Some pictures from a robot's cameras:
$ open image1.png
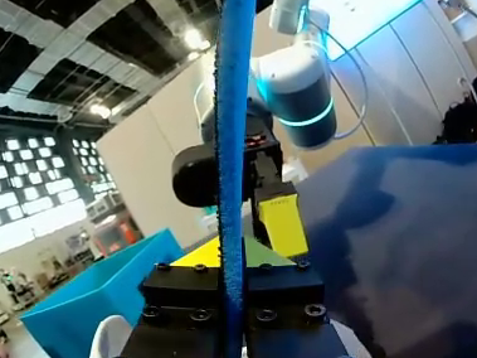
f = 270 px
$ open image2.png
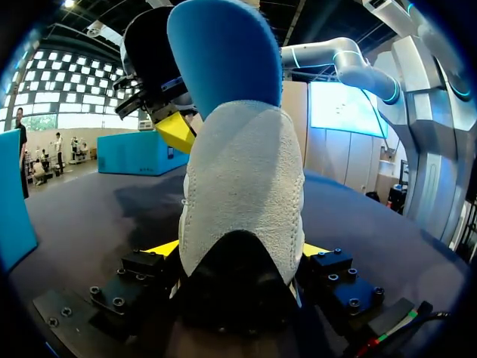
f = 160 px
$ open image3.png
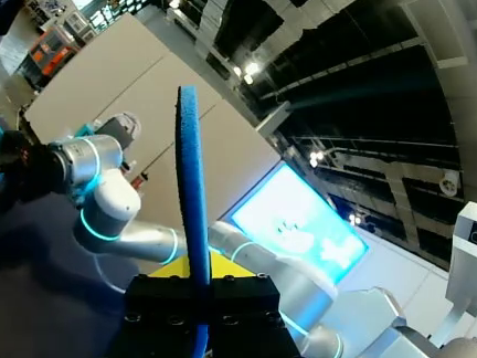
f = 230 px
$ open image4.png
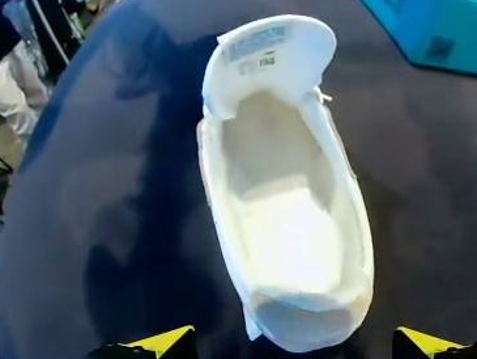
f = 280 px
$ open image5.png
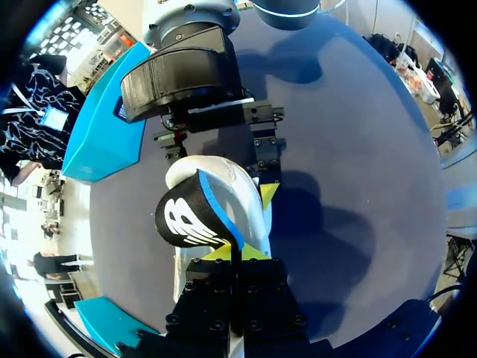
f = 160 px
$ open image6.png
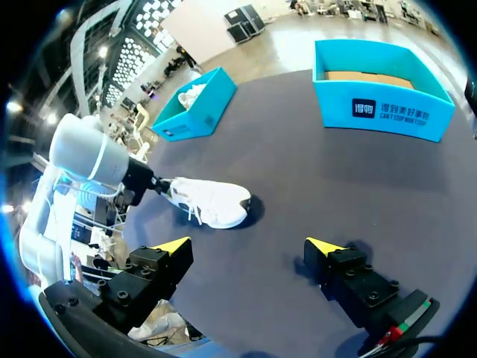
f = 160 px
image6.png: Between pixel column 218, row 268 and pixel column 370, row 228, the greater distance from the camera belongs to pixel column 218, row 268.
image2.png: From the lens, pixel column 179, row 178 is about 0.449 m away.
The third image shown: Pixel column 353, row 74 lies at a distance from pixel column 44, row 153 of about 6.165 m.
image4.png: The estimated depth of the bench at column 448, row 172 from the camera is 0.235 m.
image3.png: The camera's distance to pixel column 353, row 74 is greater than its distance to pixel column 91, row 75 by 3.014 m.
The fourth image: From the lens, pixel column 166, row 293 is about 0.221 m away.
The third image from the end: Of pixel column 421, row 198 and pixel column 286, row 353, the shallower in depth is pixel column 286, row 353.
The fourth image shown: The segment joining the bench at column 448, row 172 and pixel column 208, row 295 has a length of 0.276 m.
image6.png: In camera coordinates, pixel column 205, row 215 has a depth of 0.344 m.
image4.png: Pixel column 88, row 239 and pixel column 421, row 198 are 0.349 m apart.
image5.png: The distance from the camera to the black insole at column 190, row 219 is 0.095 m.
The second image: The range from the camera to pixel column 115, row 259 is 0.105 m.
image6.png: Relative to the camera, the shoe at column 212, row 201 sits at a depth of 0.327 m.
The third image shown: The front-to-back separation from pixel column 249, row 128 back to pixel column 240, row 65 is 5.718 m.
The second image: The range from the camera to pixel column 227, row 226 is 0.075 m.
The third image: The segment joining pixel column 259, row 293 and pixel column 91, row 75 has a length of 2.586 m.
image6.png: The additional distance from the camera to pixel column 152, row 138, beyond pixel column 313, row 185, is 2.946 m.
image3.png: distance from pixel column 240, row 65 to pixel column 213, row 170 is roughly 7.024 m
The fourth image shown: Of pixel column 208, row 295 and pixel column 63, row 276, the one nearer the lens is pixel column 208, row 295.
